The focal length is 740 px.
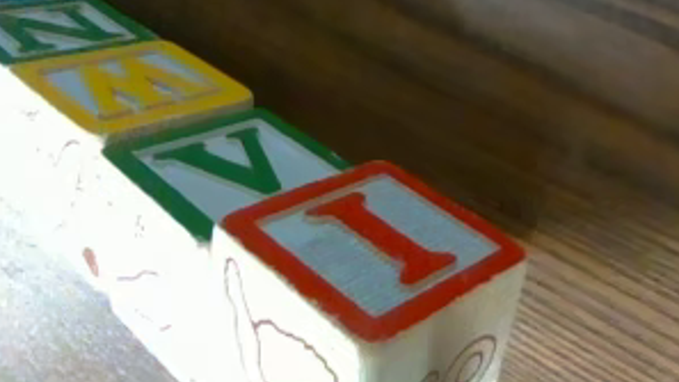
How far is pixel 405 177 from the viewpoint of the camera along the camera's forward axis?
0.359ft

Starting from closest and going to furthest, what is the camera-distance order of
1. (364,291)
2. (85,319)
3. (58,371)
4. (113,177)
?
(364,291) → (113,177) → (85,319) → (58,371)

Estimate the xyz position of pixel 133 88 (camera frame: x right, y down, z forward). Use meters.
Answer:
(-0.034, -0.017, 0.130)

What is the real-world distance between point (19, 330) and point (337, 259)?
0.226m

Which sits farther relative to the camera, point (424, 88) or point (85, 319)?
point (85, 319)

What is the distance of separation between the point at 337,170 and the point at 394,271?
2.9cm

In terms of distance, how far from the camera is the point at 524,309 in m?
0.118

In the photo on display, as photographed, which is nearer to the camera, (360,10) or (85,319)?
(360,10)

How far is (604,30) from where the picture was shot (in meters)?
0.093

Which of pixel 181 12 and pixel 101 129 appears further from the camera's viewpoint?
pixel 181 12

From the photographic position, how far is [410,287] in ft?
0.288

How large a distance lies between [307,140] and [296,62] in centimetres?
2.0

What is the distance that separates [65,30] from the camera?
0.150 metres

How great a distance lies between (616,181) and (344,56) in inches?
2.04

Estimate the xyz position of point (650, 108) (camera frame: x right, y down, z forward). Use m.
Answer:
(0.041, -0.011, 0.092)

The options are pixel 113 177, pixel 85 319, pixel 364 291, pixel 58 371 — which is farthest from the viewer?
pixel 58 371

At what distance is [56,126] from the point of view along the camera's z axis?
0.402 ft

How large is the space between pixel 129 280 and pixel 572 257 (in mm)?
67

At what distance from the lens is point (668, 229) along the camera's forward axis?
96 mm

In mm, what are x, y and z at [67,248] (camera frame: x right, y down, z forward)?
(-44, 9, 133)

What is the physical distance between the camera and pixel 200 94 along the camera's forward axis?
0.131 meters

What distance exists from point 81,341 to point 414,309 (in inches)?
7.49

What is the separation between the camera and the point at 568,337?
11.4 cm
